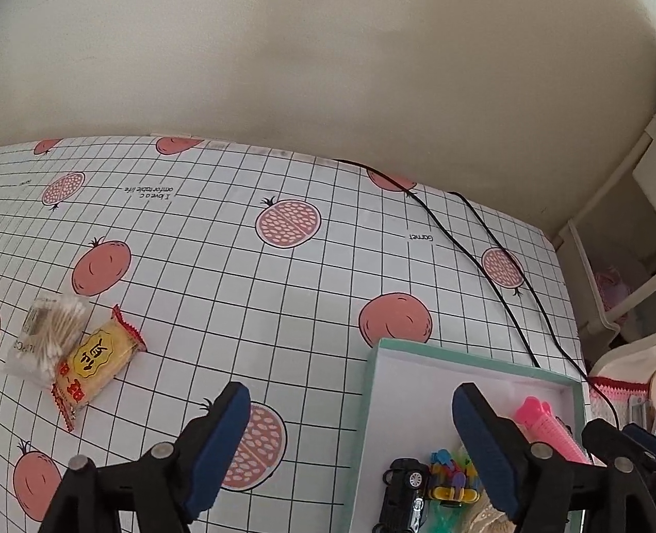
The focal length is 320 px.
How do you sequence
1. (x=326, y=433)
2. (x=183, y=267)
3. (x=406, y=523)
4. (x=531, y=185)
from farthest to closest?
(x=531, y=185)
(x=183, y=267)
(x=326, y=433)
(x=406, y=523)

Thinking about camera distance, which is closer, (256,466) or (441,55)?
(256,466)

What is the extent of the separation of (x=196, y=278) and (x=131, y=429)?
0.140 metres

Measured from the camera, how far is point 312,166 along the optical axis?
0.374 m

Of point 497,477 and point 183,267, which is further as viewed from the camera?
point 183,267

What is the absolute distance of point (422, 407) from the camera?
22.6 centimetres

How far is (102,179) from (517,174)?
0.594 meters

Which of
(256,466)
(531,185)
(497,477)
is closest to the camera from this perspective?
(497,477)

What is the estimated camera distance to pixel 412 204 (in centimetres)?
37.2

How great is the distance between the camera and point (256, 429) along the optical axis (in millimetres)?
201

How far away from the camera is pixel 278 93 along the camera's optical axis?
39.4cm

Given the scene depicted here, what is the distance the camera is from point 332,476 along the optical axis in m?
0.189

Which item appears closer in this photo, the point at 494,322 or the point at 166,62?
the point at 494,322

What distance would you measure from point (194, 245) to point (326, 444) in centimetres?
21.0

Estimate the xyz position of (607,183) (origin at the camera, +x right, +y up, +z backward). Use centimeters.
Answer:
(45.1, 15.7, -35.6)

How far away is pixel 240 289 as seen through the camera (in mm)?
265

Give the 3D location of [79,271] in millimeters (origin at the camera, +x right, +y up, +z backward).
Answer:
(-248, 4, -244)

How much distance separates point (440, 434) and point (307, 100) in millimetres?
427

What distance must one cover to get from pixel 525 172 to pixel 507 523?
47.5cm

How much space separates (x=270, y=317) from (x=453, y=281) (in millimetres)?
189

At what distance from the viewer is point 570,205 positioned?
17.00 inches

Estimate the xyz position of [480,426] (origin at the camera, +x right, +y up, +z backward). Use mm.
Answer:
(46, -47, -78)

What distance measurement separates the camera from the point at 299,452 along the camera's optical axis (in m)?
0.196
